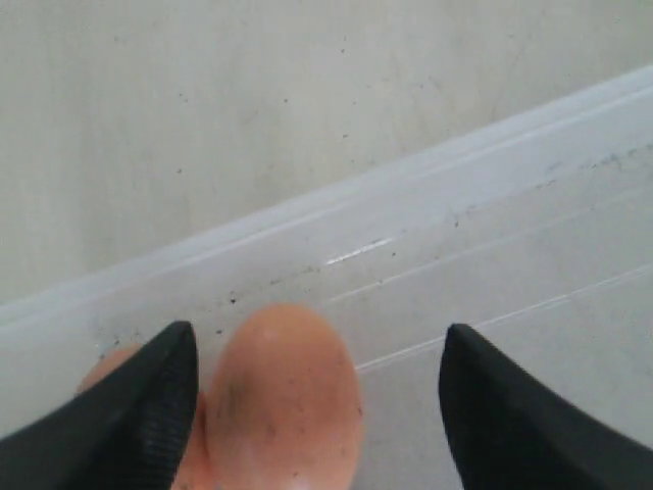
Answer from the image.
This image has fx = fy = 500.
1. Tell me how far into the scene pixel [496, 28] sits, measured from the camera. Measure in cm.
19.1 centimetres
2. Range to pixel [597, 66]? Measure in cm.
18.2 centimetres
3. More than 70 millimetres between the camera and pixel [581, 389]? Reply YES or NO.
YES
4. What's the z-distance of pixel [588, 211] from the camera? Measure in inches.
6.8 inches
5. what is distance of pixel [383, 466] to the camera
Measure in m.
0.161 metres
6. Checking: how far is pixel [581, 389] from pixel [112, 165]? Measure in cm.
18.1 centimetres
